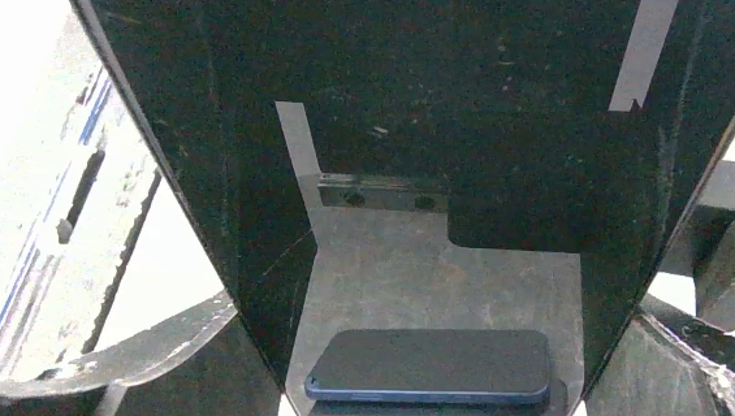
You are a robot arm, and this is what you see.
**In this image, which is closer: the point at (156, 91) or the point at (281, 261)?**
point at (156, 91)

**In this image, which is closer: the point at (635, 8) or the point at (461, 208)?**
point at (635, 8)

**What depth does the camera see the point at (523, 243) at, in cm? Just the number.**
9.1

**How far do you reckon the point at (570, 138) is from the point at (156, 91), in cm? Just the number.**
5.3

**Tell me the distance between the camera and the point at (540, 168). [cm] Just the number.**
7.8

